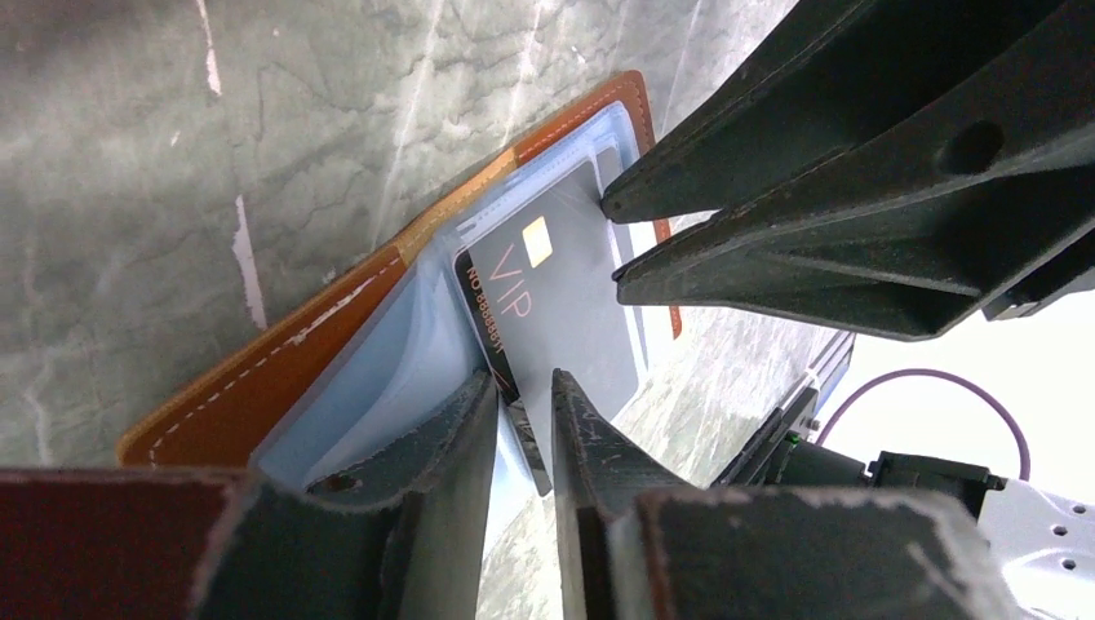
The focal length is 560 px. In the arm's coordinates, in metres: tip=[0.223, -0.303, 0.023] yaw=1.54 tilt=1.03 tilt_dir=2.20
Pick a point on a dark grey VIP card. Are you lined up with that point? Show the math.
Dark grey VIP card: at (541, 258)
Spot straight below the gripper: (506, 372)
Gap right in the picture ≈ 0.015 m
Gap up in the picture ≈ 0.028 m
Picture right, in the arm's axes = (cos(yaw), sin(yaw)) = (cos(1.54), sin(1.54)) = (0.031, 1.000)
Picture up, in the arm's axes = (-sin(yaw), cos(yaw)) = (-1.000, 0.031)
Move = gap right · picture right + gap up · picture up = 0.015 · (0.031, 1.000) + 0.028 · (-1.000, 0.031) = (-0.028, 0.016) m
New position = tip + move = (0.223, -0.303) + (-0.028, 0.016) = (0.195, -0.287) m
Distance to move = √((-0.028)² + 0.016²) = 0.032 m
Lined up (within 0.02 m)? 0.032 ≥ 0.02, so no
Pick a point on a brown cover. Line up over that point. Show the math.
Brown cover: at (211, 425)
Spot straight below the gripper: (506, 372)
Gap right in the picture ≈ -0.071 m
Gap up in the picture ≈ 0.013 m (as if seen from straight overhead; perspective puts the point's pixel below the landing spot)
Picture right, in the arm's axes = (cos(yaw), sin(yaw)) = (cos(1.54), sin(1.54)) = (0.031, 1.000)
Picture up, in the arm's axes = (-sin(yaw), cos(yaw)) = (-1.000, 0.031)
Move = gap right · picture right + gap up · picture up = -0.071 · (0.031, 1.000) + 0.013 · (-1.000, 0.031) = (-0.015, -0.071) m
New position = tip + move = (0.223, -0.303) + (-0.015, -0.071) = (0.208, -0.374) m
Distance to move = √((-0.015)² + (-0.071)²) = 0.073 m
Lined up to begin with (within 0.02 m)? 0.073 ≥ 0.02, so no
